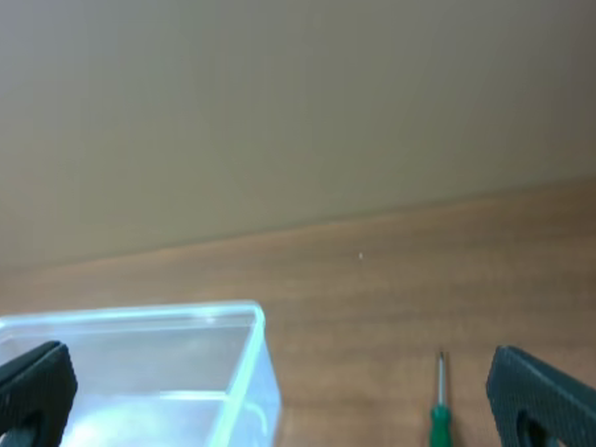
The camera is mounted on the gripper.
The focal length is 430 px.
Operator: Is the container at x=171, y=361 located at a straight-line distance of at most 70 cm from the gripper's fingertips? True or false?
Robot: True
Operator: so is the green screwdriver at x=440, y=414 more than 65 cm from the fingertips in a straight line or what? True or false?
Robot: False
